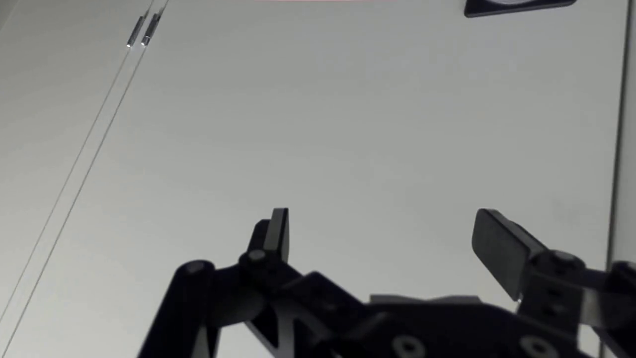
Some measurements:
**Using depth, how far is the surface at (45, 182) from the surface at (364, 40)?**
Approximately 57.2 centimetres.

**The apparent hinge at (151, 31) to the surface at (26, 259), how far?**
Approximately 42.3 centimetres.

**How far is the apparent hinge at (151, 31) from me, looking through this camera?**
Approximately 59.8 centimetres.

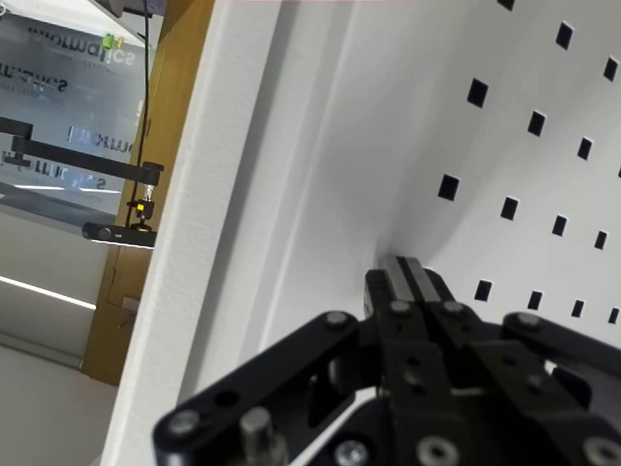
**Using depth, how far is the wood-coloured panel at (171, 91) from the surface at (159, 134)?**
Approximately 28.6 centimetres.

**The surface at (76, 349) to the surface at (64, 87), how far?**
Approximately 186.8 centimetres.

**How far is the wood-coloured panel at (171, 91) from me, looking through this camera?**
Approximately 283.9 centimetres.

